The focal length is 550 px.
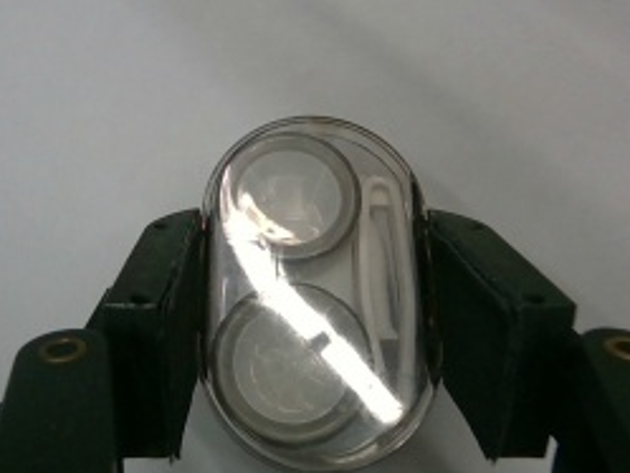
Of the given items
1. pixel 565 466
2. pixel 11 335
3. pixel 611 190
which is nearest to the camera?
pixel 565 466

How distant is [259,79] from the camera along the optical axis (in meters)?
0.141

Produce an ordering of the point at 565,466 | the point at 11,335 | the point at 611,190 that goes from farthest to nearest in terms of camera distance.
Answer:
the point at 611,190, the point at 11,335, the point at 565,466

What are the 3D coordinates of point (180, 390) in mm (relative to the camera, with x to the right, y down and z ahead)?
(-19, 22, 79)

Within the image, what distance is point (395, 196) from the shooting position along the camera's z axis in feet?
0.293

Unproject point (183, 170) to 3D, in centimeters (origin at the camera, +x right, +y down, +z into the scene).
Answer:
(-3.2, -1.6, 12.9)

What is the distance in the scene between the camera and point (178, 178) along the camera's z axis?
12.8cm

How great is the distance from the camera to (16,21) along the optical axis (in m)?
0.145

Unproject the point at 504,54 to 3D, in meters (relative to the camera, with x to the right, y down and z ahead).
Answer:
(0.050, -0.048, 0.149)

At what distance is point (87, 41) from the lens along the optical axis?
0.469 feet

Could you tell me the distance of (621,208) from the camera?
5.20 inches

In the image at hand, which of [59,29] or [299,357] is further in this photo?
[59,29]

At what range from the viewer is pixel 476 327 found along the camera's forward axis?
3.08 inches

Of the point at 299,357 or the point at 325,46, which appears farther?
the point at 325,46

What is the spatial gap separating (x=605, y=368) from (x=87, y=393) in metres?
0.058

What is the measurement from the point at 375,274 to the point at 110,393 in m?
0.042

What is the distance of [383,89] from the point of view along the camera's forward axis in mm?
142

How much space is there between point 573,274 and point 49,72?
13.7cm

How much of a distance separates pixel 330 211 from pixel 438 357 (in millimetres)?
28

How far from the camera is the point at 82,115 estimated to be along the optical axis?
0.134m

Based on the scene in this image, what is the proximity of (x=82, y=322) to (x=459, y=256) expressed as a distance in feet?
0.256

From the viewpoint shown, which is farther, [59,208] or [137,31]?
[137,31]
